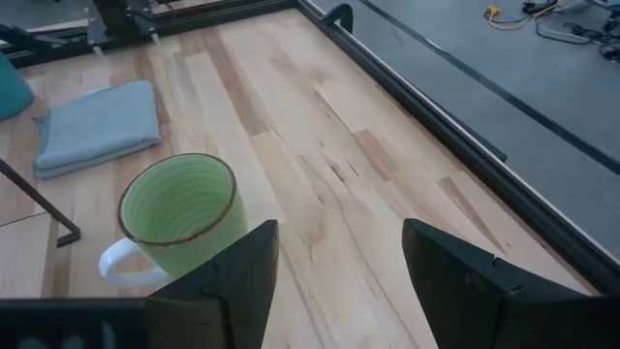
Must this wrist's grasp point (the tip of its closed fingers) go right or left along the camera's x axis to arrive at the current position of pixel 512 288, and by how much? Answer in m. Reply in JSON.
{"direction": "right", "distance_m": 0.028}

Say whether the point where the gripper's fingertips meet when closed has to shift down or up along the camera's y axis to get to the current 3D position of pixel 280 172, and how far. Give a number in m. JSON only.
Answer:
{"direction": "up", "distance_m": 0.024}

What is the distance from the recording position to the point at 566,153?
1.586 meters

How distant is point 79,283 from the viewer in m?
0.303

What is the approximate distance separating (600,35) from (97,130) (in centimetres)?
319.1

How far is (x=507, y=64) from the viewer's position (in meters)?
2.148

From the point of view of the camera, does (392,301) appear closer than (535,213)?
Yes

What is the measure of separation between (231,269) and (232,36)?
656mm

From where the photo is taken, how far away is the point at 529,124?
174.1cm

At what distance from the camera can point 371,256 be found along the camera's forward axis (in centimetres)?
31.2

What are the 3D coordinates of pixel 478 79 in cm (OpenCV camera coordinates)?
(108.8, -62.7, 203.4)

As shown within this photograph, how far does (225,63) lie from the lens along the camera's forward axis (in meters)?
0.566

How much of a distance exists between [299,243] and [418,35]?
2.559 m

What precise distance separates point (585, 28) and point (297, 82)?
116.99 inches

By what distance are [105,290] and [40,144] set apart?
27.6 cm

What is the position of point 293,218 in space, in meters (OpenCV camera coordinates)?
(-0.019, 0.046, 0.344)

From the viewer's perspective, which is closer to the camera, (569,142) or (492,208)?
(492,208)

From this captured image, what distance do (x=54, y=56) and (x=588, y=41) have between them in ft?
10.223

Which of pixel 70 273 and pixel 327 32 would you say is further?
pixel 327 32

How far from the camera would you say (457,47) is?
2.321m

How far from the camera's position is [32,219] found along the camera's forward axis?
11.84 inches

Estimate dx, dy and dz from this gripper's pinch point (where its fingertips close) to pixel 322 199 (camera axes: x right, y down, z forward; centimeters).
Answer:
(0.2, 0.7, 25.1)

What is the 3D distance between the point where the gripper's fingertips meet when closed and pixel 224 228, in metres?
0.145

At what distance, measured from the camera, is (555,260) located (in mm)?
301

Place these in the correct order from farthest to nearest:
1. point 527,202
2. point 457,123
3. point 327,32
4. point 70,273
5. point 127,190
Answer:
point 327,32, point 457,123, point 527,202, point 70,273, point 127,190

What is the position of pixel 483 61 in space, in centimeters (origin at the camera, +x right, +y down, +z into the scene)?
(121.3, -80.4, 218.9)

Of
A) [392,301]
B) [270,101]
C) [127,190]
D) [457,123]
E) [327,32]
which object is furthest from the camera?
[327,32]
